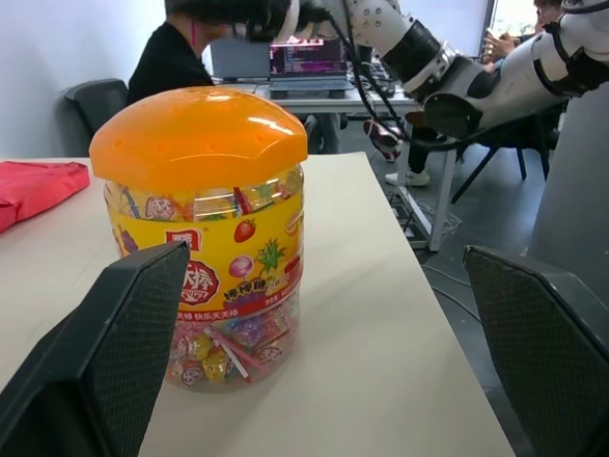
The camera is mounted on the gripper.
[request] Where in the image can you see the jar? Not visible? Then just say "N/A".
[reply] (198, 247)
